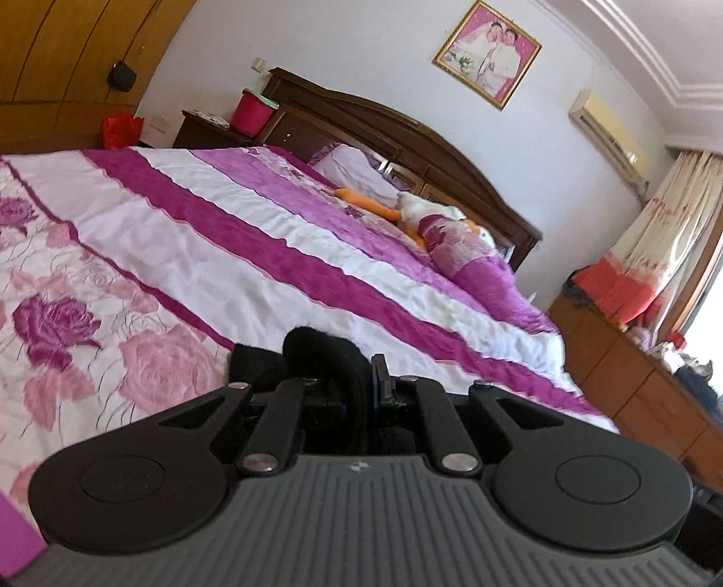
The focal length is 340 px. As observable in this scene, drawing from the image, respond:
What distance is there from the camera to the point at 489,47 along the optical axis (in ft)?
5.735

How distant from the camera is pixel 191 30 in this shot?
1.694 meters

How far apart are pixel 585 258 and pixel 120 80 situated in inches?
141.04

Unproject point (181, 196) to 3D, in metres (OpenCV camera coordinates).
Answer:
(-0.375, -0.183, 0.624)

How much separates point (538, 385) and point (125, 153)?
116.4cm

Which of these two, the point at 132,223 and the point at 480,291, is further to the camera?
the point at 480,291

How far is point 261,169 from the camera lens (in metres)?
1.249

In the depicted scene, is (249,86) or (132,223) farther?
(249,86)

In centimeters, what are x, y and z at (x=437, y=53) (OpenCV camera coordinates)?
(50.0, -149.8, 179.1)

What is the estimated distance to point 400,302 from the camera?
0.743 meters

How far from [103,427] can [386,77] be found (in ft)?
7.336

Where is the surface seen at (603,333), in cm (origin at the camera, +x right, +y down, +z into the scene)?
(157.2, 32.7, 175.1)

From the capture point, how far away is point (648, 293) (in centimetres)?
160.7

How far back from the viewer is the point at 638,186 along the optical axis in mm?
1984

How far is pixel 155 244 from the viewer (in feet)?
1.325

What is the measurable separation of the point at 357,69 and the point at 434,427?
2.262 metres

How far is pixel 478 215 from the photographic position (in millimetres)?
2120

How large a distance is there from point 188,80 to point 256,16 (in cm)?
65.2

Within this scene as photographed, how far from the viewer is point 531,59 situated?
69.06 inches

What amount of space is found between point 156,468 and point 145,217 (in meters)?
0.523

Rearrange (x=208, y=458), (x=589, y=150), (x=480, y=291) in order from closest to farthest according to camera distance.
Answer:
1. (x=208, y=458)
2. (x=480, y=291)
3. (x=589, y=150)

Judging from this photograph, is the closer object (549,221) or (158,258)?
(158,258)

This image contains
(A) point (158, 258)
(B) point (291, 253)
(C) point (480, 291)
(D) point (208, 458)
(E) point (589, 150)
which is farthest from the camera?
(E) point (589, 150)
